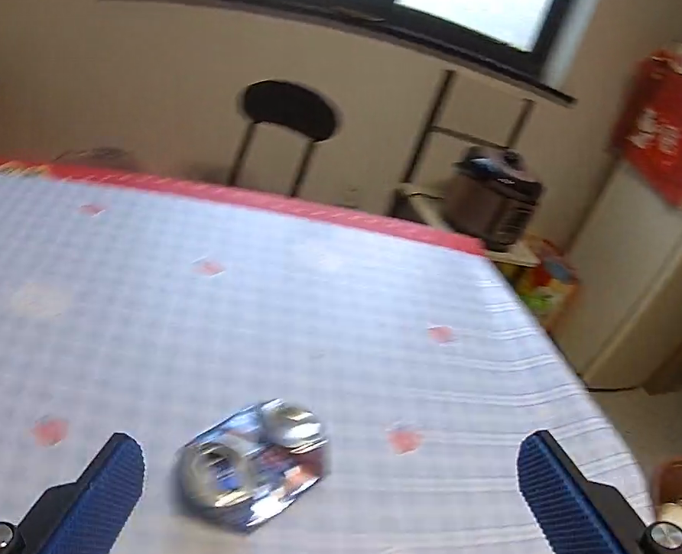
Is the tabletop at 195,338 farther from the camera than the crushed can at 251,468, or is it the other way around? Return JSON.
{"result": "tabletop"}
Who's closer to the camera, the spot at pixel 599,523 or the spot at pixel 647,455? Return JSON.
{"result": "spot at pixel 599,523"}
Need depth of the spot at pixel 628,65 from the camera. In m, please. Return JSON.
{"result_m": 1.441}
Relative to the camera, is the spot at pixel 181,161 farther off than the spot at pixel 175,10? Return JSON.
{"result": true}
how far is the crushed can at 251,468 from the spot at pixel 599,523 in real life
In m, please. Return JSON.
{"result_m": 0.275}
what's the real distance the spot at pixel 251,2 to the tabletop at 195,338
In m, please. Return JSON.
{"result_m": 1.082}
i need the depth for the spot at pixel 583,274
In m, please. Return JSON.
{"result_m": 1.739}
